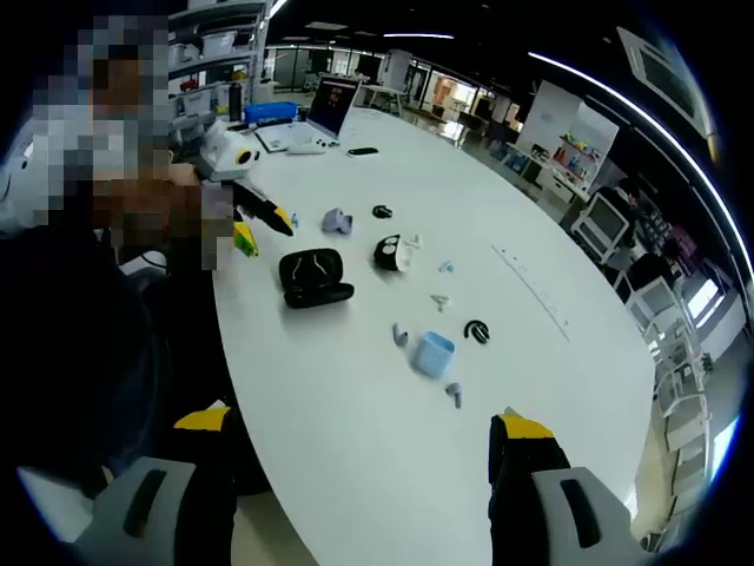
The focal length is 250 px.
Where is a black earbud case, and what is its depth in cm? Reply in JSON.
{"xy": [315, 278], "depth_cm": 34.6}
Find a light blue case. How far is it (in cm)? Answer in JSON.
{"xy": [434, 351], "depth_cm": 29.5}
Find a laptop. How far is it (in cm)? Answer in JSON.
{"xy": [328, 112], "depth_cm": 73.6}
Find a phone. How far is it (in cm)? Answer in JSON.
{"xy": [363, 151], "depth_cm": 71.4}
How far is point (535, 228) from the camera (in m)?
0.68
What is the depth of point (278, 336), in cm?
29.9
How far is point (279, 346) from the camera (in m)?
0.29
